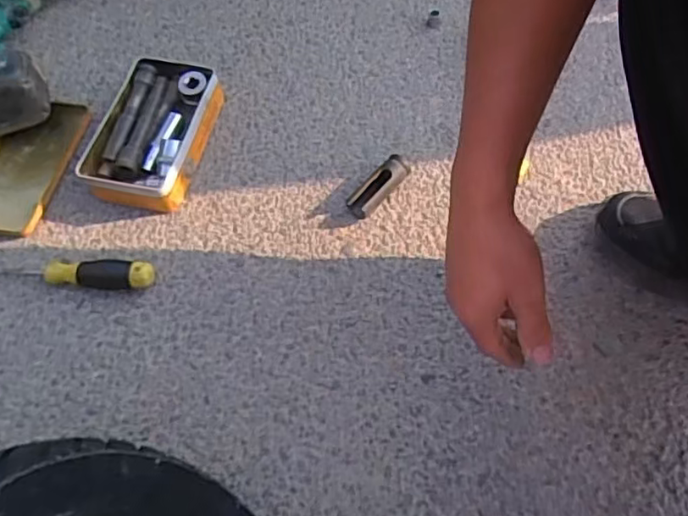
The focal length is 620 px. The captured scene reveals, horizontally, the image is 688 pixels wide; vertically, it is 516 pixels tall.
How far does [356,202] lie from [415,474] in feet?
0.890

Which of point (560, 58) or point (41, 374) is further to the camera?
point (41, 374)

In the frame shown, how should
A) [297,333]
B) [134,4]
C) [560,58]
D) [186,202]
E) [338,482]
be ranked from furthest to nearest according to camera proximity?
[134,4] > [186,202] > [297,333] > [338,482] > [560,58]

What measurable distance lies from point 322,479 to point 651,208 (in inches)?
15.97

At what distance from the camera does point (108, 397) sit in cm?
60.8

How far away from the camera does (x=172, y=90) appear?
70.9cm

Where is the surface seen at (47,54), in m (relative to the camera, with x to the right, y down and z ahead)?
(-0.373, -0.260, 0.777)

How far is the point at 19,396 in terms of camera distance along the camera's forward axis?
614 millimetres

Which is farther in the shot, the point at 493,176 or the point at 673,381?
the point at 673,381

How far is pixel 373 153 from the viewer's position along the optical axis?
70.2 centimetres

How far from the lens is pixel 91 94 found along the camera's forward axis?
0.753 m

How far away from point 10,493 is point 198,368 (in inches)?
11.14

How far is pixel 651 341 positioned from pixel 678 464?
110 millimetres

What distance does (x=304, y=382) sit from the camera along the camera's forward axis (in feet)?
1.984

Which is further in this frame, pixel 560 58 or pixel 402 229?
pixel 402 229

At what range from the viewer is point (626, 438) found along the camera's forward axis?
570mm

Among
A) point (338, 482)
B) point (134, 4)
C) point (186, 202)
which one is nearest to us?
point (338, 482)

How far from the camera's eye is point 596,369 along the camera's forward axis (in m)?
0.595

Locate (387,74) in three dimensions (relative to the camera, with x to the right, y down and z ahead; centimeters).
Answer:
(5.5, -23.1, 74.6)

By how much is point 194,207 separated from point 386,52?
30.6cm

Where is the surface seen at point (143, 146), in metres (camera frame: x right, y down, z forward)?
(-0.218, -0.126, 0.683)

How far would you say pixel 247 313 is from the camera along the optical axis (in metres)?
0.634

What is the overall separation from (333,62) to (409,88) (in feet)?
0.340
